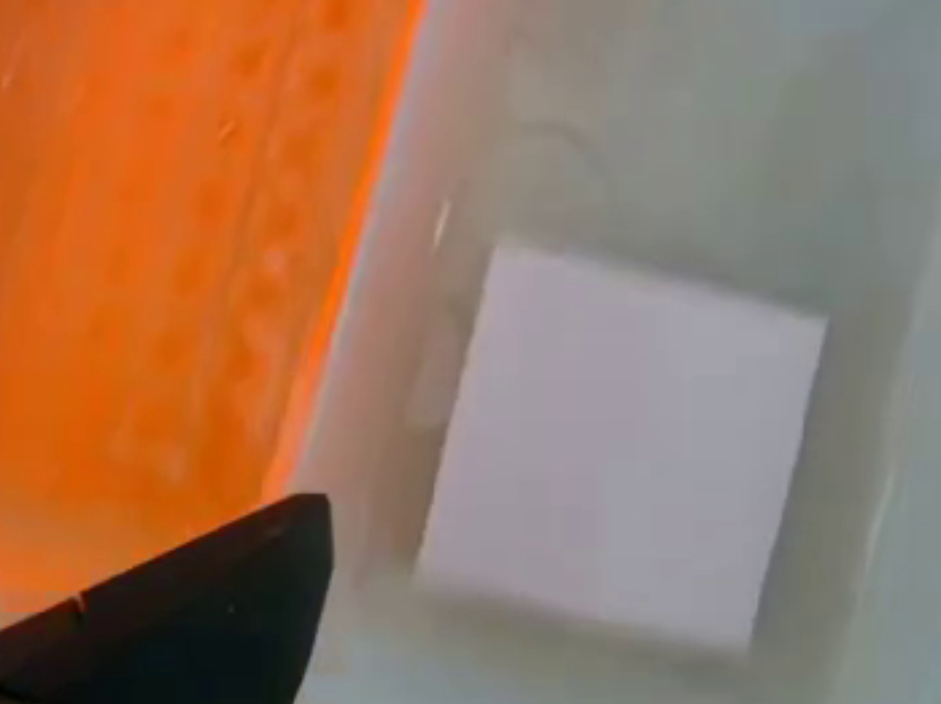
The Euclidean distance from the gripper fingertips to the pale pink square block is 3.6 in.
